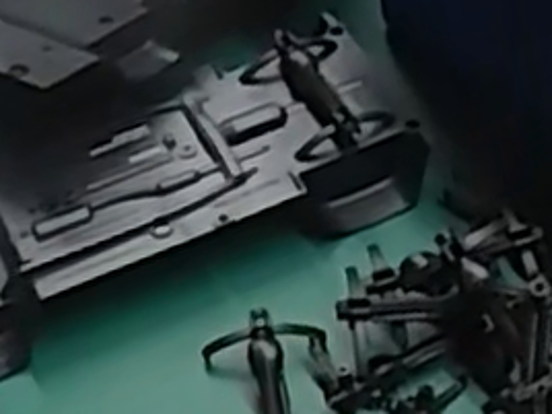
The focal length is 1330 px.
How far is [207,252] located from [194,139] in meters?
0.043

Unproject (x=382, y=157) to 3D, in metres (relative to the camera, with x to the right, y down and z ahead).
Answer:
(0.033, -0.016, 0.418)

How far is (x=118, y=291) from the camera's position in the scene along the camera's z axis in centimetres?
39.1

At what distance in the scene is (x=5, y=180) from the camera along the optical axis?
1.367ft

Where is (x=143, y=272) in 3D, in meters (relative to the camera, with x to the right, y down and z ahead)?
(-0.039, 0.019, 0.392)

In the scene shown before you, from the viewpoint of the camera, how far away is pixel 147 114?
42.7cm

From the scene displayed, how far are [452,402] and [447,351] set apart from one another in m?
0.016

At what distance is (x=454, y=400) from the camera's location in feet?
1.205

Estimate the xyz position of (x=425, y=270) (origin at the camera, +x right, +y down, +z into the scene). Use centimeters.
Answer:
(4.2, 1.8, 37.4)

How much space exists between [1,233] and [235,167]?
0.074m

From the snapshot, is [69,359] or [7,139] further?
[7,139]

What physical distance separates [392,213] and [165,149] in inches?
2.93

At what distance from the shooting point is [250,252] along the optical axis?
1.336 ft

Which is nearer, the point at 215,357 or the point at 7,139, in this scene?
the point at 215,357

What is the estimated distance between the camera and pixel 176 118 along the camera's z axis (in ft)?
1.395

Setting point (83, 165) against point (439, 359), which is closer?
point (439, 359)

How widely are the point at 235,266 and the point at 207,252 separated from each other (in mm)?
12

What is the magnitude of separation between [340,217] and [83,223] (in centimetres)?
8.1

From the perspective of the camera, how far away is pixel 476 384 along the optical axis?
14.63 inches

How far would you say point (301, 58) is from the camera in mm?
433

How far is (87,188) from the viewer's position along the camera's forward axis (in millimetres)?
407
